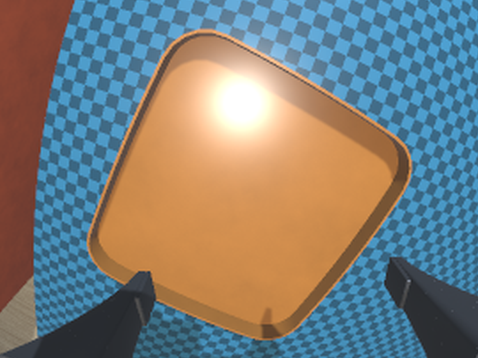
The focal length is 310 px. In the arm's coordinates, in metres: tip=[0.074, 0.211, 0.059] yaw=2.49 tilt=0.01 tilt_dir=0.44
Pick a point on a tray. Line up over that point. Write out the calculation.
Tray: pixel (243, 188)
Where the gripper would land: (257, 171)
Offset right in the picture ≈ -0.012 m
Offset up in the picture ≈ -0.015 m
Picture right, in the arm's axes = (cos(yaw), sin(yaw)) = (cos(2.49), sin(2.49)) = (-0.795, 0.606)
Picture up, in the arm's axes = (-sin(yaw), cos(yaw)) = (-0.606, -0.795)
Move = offset right · picture right + offset up · picture up = -0.012 · (-0.795, 0.606) + (-0.015) · (-0.606, -0.795) = (0.019, 0.005) m
New position = tip + move = (0.074, 0.211) + (0.019, 0.005) = (0.093, 0.216) m
Length of the move = √(0.019² + 0.005²) = 0.01965 m
Lined up before moving (within 0.02 m)? 0.01965 < 0.02, so yes
